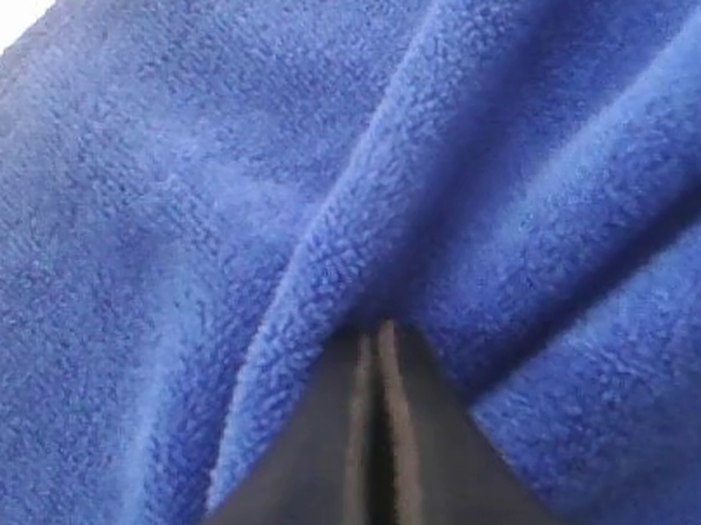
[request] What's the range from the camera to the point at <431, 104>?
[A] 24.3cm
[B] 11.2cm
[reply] [B] 11.2cm
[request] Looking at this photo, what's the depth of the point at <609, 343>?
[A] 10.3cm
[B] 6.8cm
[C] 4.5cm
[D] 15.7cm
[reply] [A] 10.3cm
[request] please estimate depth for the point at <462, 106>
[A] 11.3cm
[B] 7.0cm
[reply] [A] 11.3cm
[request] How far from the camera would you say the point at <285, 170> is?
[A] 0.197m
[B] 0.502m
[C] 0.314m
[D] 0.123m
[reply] [D] 0.123m
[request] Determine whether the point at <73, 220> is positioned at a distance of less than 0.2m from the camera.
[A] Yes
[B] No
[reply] [A] Yes
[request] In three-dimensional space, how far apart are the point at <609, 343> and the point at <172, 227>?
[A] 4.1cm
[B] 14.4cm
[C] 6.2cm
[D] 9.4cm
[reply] [C] 6.2cm
